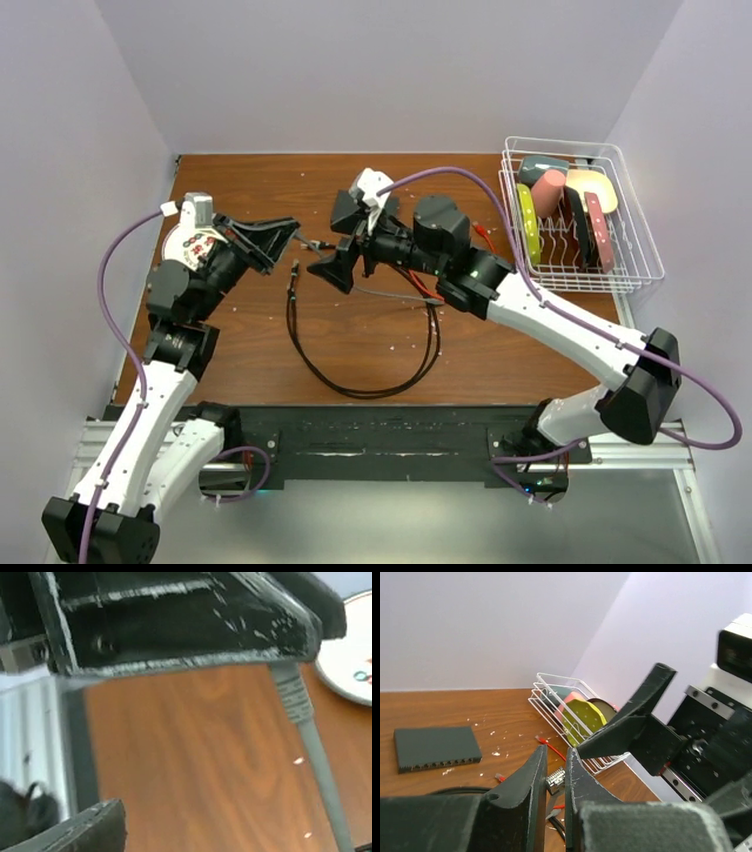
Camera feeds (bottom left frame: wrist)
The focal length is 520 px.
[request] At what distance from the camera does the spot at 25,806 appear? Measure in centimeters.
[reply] 47.2cm or so.
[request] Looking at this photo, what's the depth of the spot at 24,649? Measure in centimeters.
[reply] Maybe 17.5cm.
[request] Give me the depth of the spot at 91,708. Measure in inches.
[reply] 27.0in or so.
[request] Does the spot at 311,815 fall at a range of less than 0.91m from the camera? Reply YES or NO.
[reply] YES
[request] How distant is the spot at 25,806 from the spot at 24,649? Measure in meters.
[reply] Approximately 0.326m.
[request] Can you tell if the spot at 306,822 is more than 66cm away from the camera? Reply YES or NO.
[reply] NO
